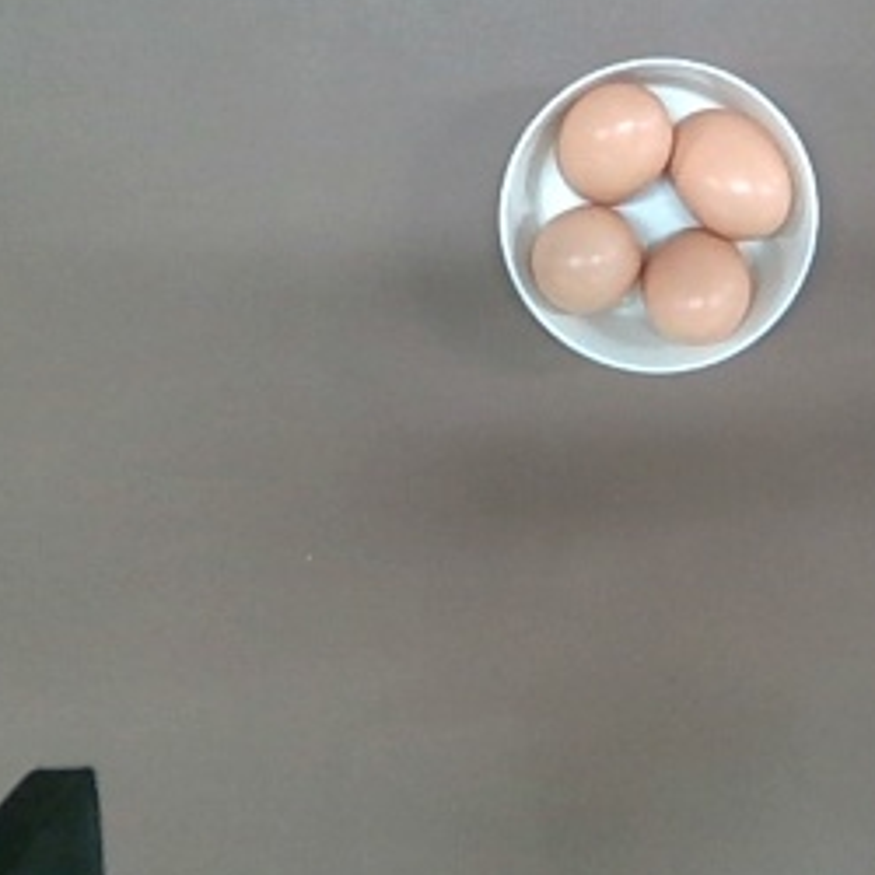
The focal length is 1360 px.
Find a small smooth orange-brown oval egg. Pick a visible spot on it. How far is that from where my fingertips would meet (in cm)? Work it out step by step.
Where the fingertips would meet: at (511, 806), depth ~ 16.4 cm
Small smooth orange-brown oval egg: at (610, 152), depth ~ 50.0 cm
Ahead = object depth - fingertip depth = 50.0 - 16.4 = 33.6 cm
Right of the fingertips ~ 1.5 cm
Down from the fingertips ~ -11.9 cm
Straight-line distance = sqrt(ahead**2 + right**2 + down**2) = sqrt(33.6**2 + 1.5**2 + (-11.9)**2) = 35.7 cm
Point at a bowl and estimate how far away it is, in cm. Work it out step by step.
Position in the image: (617, 341)
Edge pixels: (498, 215), (817, 215)
Apparent span = 817 - 498 = 319 px
True span ~ 12.2 cm
Depth = focal length * true span / apparent span = 1360 * 12.2 / 319 = 52.0 cm
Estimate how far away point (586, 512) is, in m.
0.585
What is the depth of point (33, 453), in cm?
57.7
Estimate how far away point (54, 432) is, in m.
0.575
